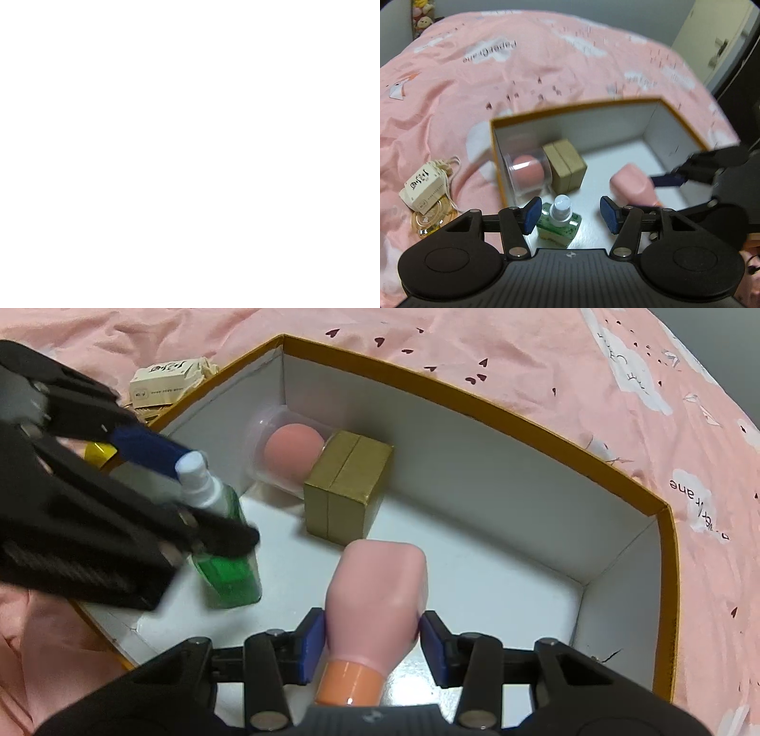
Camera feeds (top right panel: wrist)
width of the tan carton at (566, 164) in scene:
1.8 in
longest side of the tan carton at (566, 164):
3.2 in
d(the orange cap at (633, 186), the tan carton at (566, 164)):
3.7 in
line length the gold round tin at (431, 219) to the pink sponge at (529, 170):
6.2 in
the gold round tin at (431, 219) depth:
6.6 in
